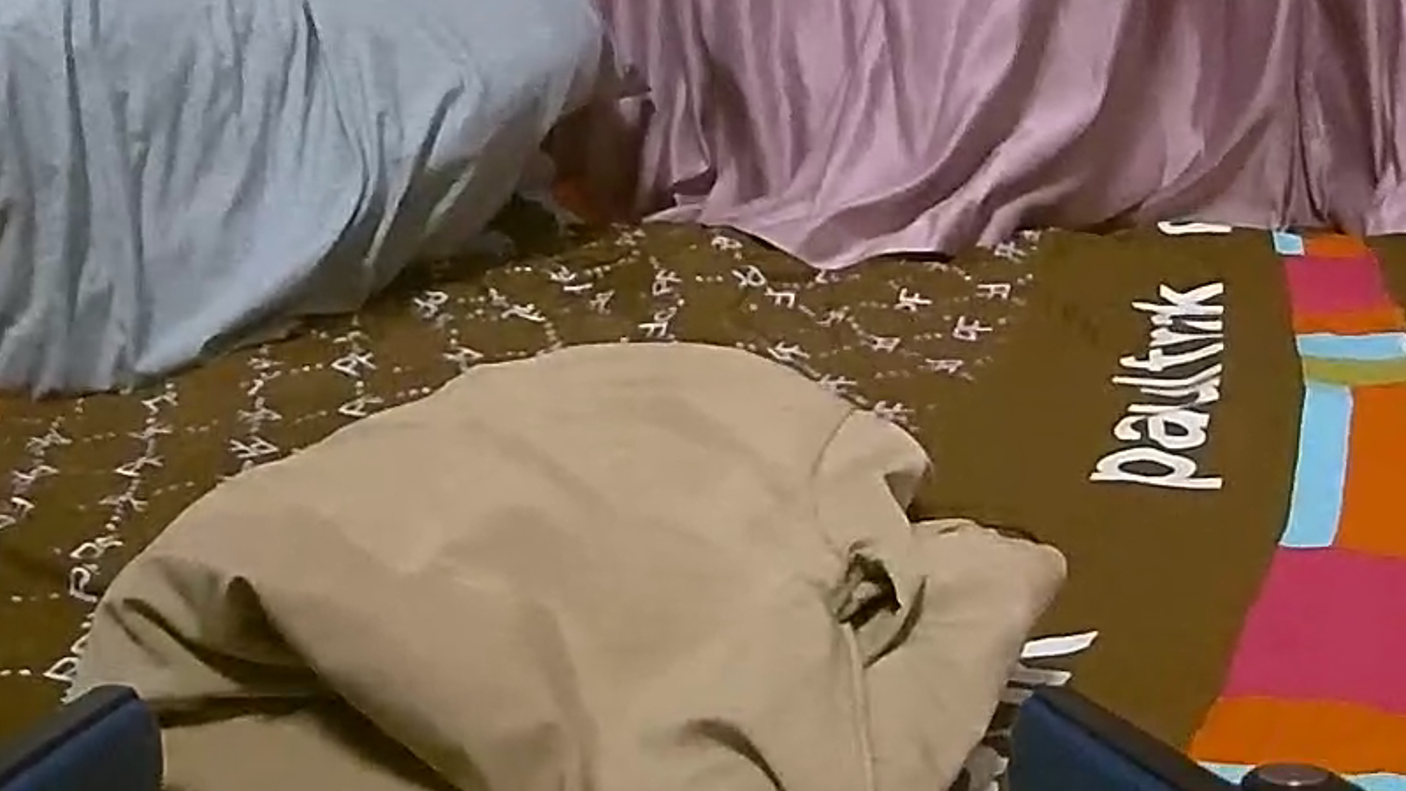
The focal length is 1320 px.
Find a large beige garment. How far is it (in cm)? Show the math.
Location: (623, 624)
Opposite edges: (108, 591), (1018, 648)
Size in the image = √((1018 - 108)² + (648 - 591)²) = 912 px
Real size ≈ 26.0 cm
Depth = focal length · real size / size in the image = 1320 · 26.0 / 912 = 37.6 cm
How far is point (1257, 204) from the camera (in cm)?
122.8
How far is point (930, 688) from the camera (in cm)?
33.7
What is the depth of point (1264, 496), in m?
0.563
